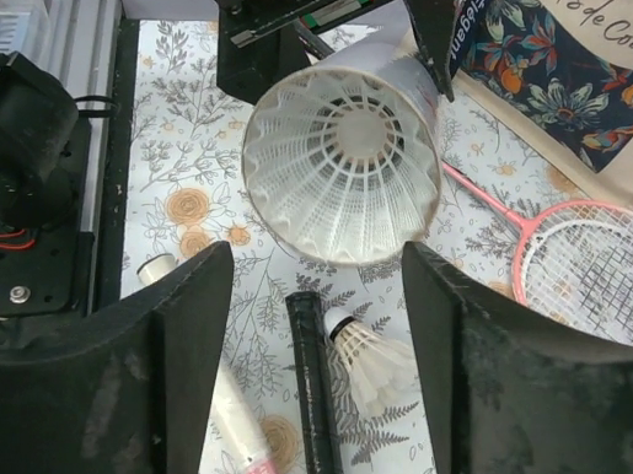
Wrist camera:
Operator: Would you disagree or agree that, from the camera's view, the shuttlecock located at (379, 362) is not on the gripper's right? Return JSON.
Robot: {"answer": "disagree"}
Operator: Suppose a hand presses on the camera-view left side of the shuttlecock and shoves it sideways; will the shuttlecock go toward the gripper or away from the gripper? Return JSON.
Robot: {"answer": "away from the gripper"}
